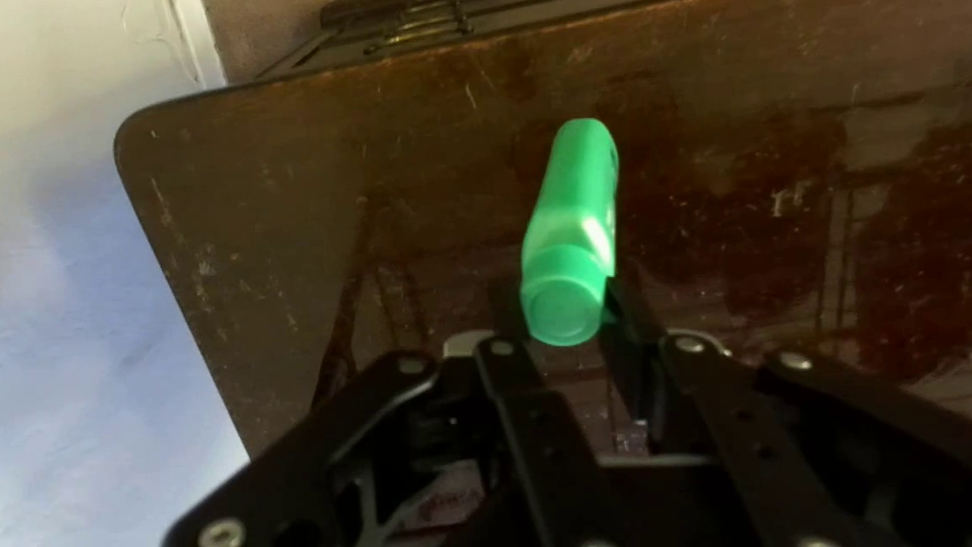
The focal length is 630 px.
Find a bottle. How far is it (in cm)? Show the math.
Position in the image: (577, 196)
Edge pixels: (526, 230), (615, 234)
Span in the image = √((615 - 526)² + (234 - 230)²) = 89 px
True span ≈ 2.5 cm
Distance = focal length · true span / span in the image = 630 · 2.5 / 89 = 17.7 cm
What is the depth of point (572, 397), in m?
0.407
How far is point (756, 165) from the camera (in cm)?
34.7
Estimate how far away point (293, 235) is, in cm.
36.7
